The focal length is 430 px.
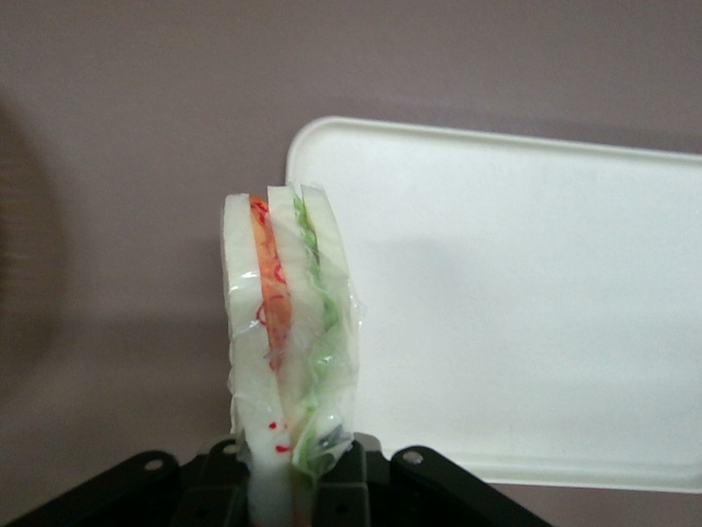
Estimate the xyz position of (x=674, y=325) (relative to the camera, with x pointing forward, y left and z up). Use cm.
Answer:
(34.0, -25.7, -4.5)

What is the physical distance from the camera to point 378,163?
314 millimetres

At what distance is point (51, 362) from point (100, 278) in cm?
7.5

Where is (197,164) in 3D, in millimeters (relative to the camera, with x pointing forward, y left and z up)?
(310, 114, 77)

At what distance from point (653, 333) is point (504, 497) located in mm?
320

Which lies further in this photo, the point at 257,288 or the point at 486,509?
the point at 257,288

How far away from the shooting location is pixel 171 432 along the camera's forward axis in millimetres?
327

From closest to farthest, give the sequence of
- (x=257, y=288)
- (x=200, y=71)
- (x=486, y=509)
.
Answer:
(x=486, y=509)
(x=257, y=288)
(x=200, y=71)

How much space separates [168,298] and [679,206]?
40.1 cm

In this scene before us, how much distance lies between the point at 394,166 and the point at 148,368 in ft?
0.787

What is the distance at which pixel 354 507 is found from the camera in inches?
3.39

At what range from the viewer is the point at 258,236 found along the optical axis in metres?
0.141

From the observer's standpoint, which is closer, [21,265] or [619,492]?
[21,265]

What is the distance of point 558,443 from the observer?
342 millimetres

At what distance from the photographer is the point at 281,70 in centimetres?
30.7

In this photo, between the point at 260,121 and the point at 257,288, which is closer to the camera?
the point at 257,288

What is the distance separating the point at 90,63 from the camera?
300 mm

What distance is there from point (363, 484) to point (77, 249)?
0.304 metres

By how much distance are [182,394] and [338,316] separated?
24.5 cm

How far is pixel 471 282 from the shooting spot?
0.326 m

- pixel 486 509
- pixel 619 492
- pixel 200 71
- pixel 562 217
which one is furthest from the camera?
pixel 619 492

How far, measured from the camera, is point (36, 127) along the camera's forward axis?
0.302 m

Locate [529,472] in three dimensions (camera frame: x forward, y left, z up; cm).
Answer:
(34.3, -14.2, -16.5)
